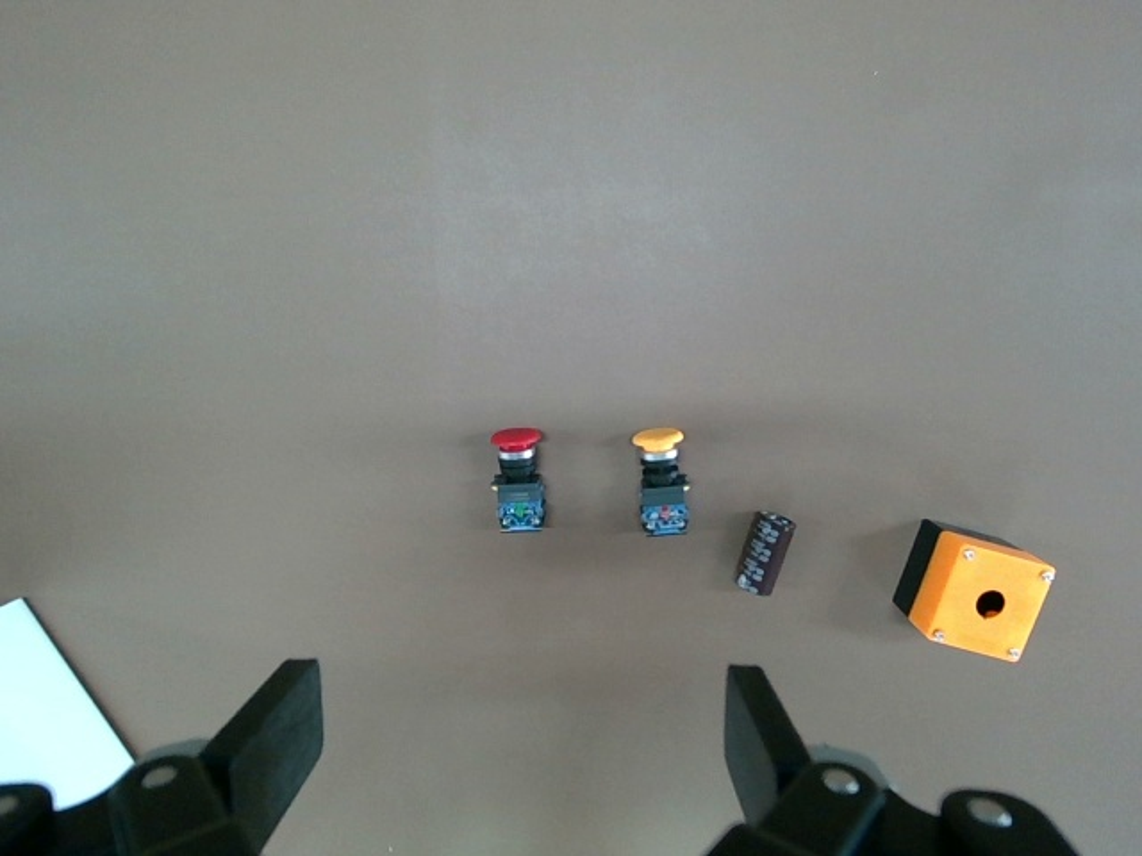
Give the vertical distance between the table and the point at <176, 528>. 0.0 cm
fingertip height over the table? 39.1 cm
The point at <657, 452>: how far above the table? 2.8 cm
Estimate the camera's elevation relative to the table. 54.0 cm
